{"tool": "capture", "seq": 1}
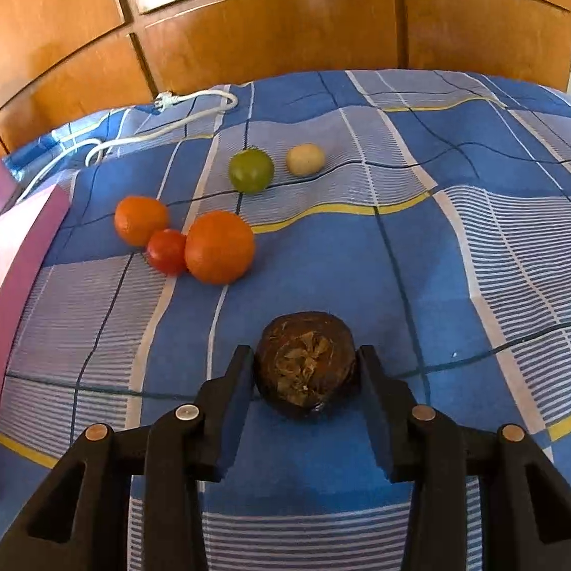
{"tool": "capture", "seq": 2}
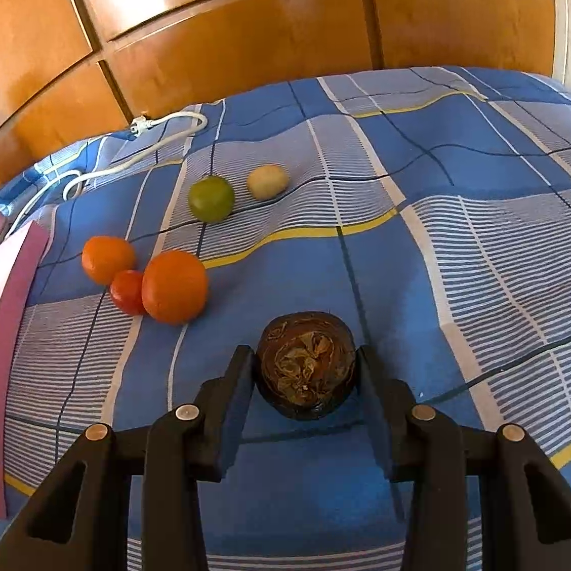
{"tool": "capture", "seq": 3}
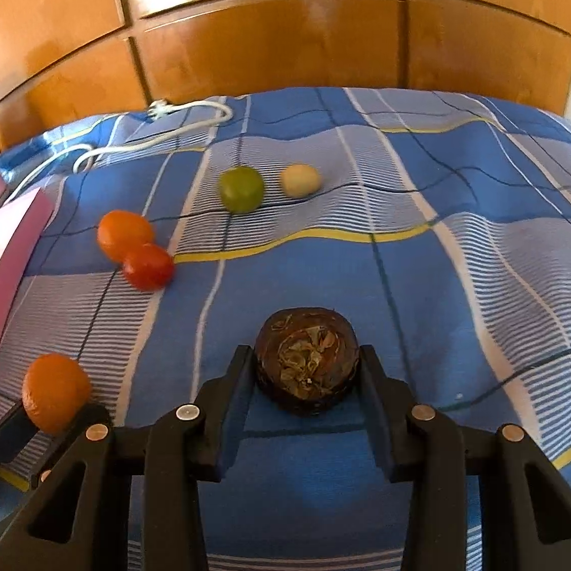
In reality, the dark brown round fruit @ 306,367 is 37mm wide.
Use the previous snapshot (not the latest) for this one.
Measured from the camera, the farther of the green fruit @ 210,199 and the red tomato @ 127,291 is the green fruit.
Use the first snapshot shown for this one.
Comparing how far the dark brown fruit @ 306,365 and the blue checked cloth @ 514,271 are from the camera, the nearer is the dark brown fruit.
